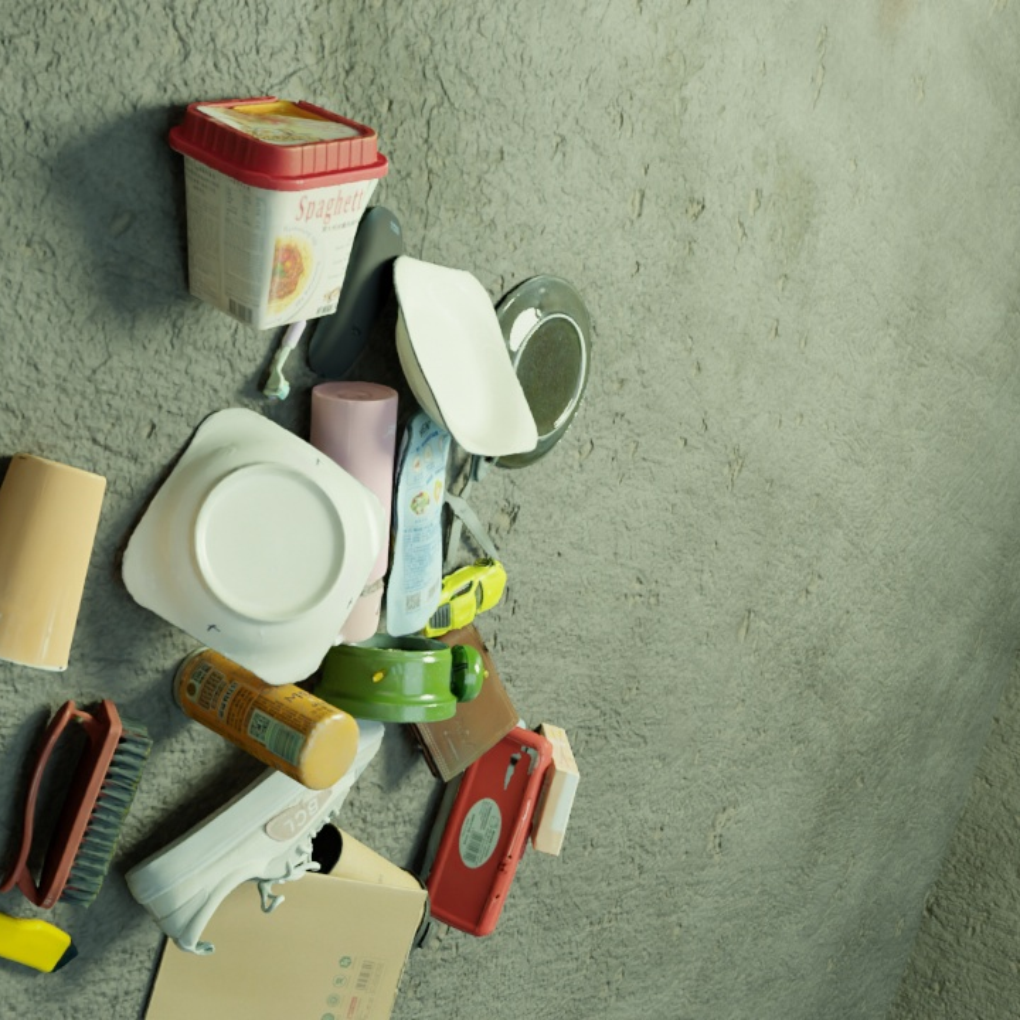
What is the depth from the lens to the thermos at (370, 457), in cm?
99.4
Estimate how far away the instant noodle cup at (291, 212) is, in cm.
84.6
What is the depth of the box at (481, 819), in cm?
126.9
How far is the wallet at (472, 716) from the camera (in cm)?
118.4
